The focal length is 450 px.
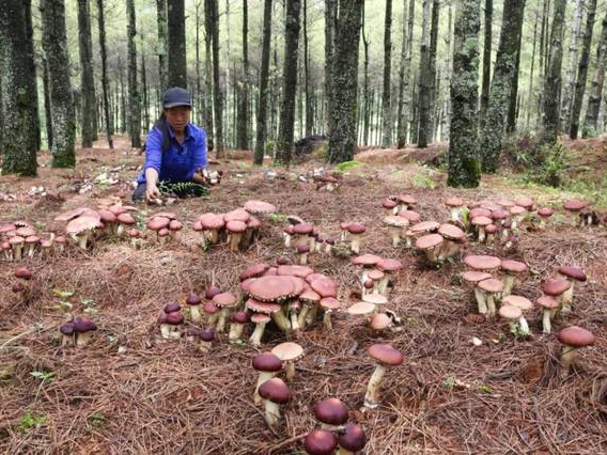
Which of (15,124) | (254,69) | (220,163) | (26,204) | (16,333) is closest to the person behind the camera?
(16,333)

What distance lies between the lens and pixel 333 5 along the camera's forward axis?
69.4 ft

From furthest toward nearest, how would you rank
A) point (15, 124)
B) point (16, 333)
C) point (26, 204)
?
point (15, 124) > point (26, 204) > point (16, 333)

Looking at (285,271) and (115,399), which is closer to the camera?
(115,399)

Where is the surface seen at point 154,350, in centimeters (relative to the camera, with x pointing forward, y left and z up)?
(336, 111, -92)

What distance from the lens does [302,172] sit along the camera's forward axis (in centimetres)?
1184

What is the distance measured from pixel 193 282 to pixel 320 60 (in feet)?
128

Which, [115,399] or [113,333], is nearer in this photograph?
[115,399]

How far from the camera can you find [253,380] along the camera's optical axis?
2.93m

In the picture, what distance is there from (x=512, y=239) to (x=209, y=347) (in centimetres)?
364

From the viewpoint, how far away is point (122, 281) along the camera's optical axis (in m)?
4.40

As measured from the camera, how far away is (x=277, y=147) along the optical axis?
1493 centimetres

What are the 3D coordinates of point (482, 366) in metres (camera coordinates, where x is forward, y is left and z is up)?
(3.09, -1.24, -0.96)

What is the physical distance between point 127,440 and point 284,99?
12.2 meters

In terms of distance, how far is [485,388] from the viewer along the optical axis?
2867 millimetres

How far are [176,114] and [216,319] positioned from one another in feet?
14.6

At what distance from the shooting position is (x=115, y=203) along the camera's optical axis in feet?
20.7

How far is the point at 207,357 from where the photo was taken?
327 cm

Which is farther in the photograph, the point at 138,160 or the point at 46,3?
the point at 138,160

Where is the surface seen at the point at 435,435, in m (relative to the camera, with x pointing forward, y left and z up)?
(2.54, -0.75, -1.18)

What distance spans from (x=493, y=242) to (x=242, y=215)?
114 inches

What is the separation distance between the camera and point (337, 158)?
12.5 meters

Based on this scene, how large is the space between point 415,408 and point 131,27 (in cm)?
2154
